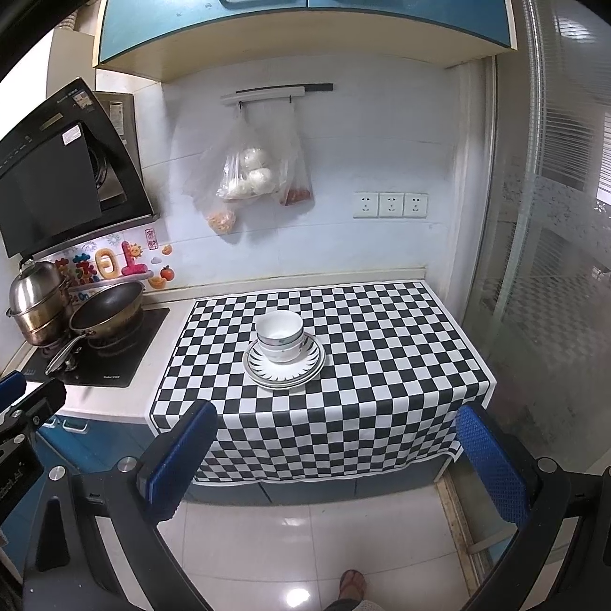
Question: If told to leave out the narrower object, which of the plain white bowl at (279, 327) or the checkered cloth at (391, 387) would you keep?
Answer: the checkered cloth

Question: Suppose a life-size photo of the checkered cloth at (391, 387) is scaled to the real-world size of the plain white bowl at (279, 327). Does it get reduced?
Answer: yes

